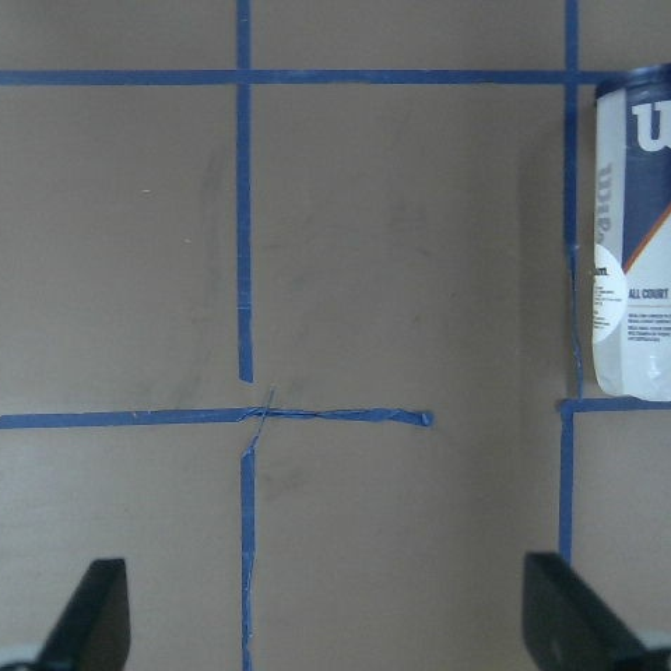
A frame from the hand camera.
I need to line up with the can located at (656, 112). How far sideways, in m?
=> 0.23 m to the right to line up with the can located at (656, 112).
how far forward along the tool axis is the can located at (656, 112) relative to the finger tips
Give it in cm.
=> 27 cm in the pointing direction.
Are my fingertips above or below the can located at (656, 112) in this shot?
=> In the shot, the fingertips are below the can located at (656, 112).
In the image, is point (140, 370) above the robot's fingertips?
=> Yes.
